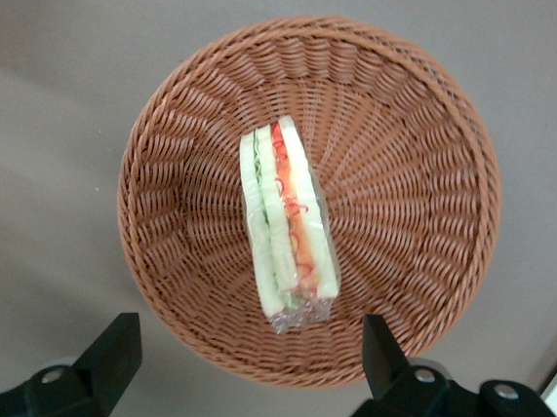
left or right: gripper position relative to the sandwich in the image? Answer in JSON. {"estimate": "left"}
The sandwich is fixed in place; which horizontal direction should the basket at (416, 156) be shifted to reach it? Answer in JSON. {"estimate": "left"}
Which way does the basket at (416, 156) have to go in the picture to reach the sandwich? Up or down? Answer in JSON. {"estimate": "down"}
